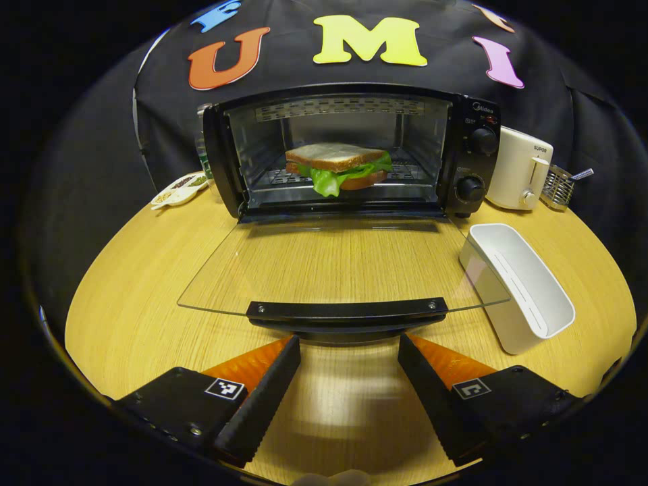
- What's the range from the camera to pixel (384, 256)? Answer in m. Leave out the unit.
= 0.225
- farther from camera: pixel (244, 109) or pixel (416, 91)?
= pixel (244, 109)
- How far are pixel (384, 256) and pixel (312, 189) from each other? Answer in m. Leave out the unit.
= 0.130
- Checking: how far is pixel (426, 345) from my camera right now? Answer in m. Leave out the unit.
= 0.112
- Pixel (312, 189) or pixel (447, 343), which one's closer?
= pixel (447, 343)
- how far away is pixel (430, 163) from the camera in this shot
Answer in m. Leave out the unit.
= 0.237
